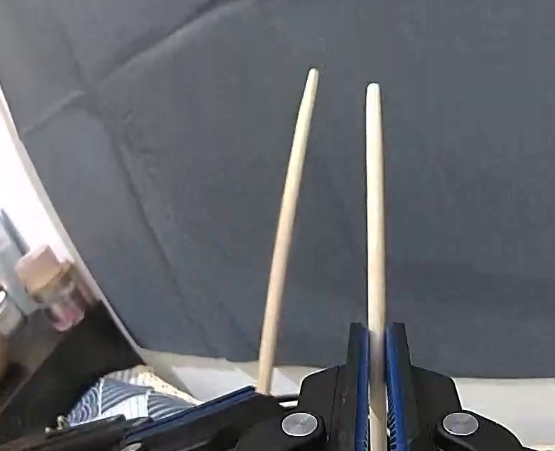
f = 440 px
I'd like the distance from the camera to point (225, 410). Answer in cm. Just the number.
13.2
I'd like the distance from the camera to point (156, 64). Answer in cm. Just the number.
29.5
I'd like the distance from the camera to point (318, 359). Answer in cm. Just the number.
38.8
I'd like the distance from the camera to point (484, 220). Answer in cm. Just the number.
23.6
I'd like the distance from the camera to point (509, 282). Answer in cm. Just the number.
24.8
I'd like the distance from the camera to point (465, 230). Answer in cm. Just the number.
24.5
